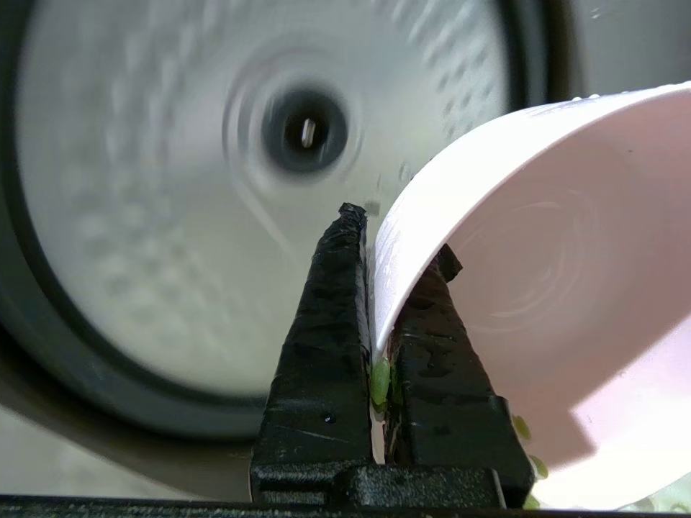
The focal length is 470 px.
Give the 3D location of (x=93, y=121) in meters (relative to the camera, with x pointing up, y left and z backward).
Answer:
(0.042, 0.077, -0.141)

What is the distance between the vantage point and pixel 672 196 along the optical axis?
0.478ft

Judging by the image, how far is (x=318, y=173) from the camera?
18.8cm

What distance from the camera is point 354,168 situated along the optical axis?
0.195 metres

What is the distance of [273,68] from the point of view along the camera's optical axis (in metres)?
0.164

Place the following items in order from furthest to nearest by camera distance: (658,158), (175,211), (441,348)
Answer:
(175,211) → (658,158) → (441,348)

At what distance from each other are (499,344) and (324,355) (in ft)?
0.355

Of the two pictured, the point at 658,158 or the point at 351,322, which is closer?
the point at 351,322

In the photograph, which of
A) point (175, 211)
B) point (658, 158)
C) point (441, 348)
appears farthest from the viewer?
point (175, 211)

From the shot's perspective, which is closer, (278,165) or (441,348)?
(441,348)

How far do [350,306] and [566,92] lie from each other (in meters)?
0.193

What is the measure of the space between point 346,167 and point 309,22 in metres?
0.055

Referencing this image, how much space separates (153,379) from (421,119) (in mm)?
151

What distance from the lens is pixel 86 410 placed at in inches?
6.63

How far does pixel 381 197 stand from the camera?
20.6 centimetres

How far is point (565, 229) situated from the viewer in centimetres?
15.9

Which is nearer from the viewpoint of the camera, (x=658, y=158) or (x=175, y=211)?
(x=658, y=158)

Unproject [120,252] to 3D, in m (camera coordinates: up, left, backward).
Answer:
(0.002, 0.078, -0.160)

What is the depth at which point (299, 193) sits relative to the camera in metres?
0.186

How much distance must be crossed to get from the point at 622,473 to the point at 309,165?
5.94 inches

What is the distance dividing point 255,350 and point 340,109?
0.103 meters

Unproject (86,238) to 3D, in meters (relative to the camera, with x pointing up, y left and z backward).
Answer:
(0.007, 0.086, -0.153)

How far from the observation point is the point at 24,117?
0.436ft
